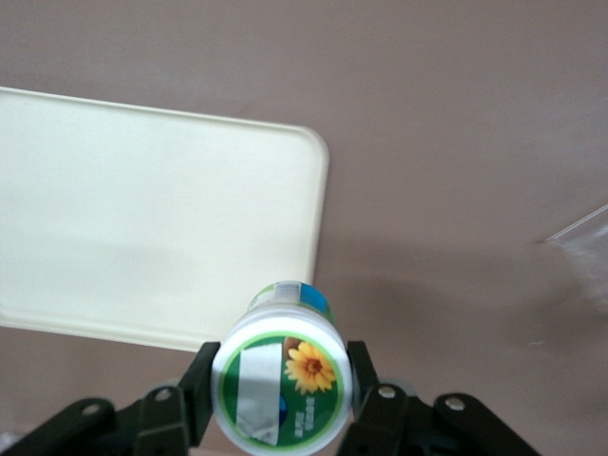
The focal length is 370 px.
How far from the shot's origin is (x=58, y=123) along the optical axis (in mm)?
392

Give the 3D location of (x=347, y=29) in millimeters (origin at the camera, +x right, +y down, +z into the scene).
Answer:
(39, -203, 371)

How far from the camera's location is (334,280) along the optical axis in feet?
1.375

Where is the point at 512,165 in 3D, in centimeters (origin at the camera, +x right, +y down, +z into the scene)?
(22.0, -6.8, 39.1)

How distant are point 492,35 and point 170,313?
46.2 cm

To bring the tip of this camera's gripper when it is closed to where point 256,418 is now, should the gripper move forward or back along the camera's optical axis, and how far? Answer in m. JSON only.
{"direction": "back", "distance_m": 0.022}

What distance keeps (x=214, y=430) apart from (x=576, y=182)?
51.4cm

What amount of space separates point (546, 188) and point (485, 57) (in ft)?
0.508

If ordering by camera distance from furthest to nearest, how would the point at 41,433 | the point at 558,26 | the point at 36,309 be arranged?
the point at 36,309 > the point at 558,26 > the point at 41,433

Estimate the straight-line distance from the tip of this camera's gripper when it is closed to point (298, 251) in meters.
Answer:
0.258

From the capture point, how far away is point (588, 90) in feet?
1.234

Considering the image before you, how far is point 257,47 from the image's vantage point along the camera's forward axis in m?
0.376

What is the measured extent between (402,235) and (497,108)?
6.50 inches

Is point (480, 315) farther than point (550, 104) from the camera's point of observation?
Yes

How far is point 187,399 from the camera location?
11.1cm

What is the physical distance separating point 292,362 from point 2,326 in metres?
0.477

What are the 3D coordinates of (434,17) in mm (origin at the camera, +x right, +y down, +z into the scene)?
(128, -214, 367)

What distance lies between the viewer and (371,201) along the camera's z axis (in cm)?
40.2

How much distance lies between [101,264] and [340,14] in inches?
14.91

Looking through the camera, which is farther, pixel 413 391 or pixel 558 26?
pixel 413 391

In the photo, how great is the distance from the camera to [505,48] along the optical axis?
1.217 feet

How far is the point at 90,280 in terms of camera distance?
1.389 ft

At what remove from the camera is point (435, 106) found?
38.2 cm

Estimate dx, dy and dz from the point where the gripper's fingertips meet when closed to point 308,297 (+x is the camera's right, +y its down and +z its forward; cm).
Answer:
(1.0, -1.8, 3.2)

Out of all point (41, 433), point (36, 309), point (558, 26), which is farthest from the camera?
point (36, 309)

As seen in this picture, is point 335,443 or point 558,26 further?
point 335,443

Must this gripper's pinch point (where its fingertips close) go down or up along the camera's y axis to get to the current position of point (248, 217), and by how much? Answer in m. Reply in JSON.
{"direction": "up", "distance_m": 0.066}
